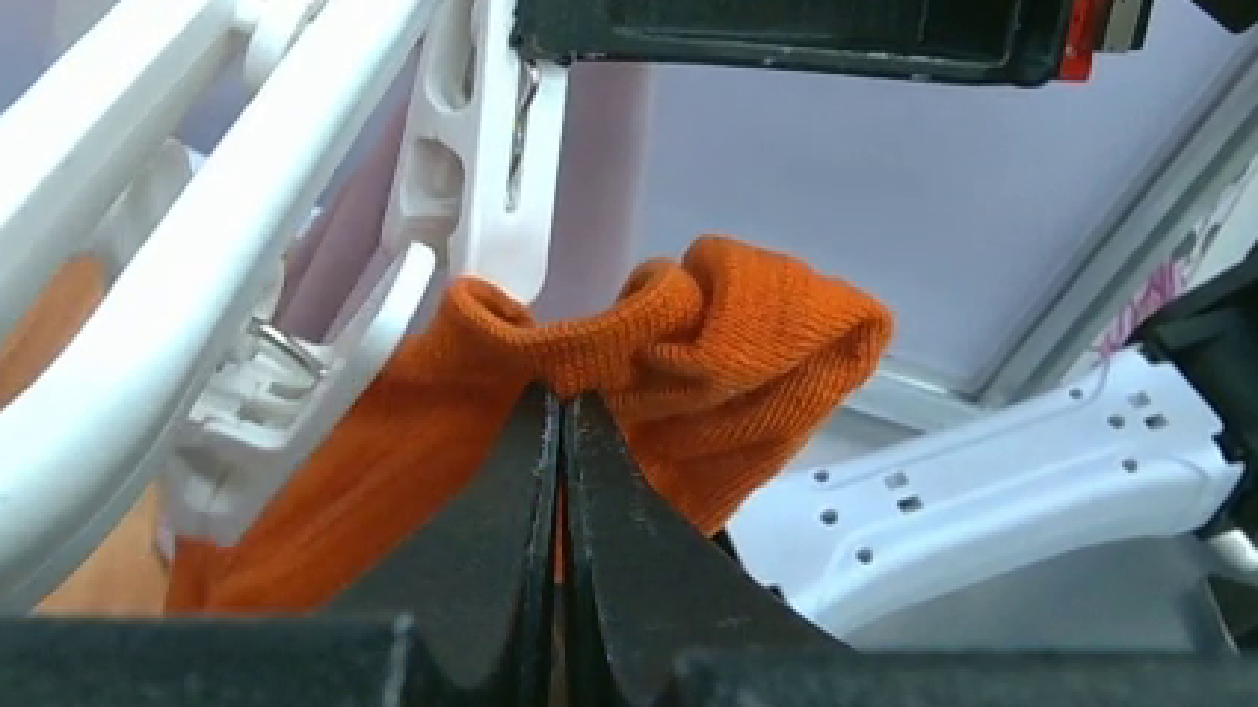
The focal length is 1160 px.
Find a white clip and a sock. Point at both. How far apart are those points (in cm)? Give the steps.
White clip: at (478, 167), depth ≈ 15.4 cm
Sock: at (720, 359), depth ≈ 13.4 cm
Difference in the image plane ≈ 3.8 cm
Depth difference = 15.4 - 13.4 = 2.0 cm
Distance = √(difference in the image plane² + depth difference²) = √(3.8² + 2.0²) = 4.3 cm
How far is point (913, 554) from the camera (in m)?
0.404
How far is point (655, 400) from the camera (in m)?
0.138
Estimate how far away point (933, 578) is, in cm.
41.6
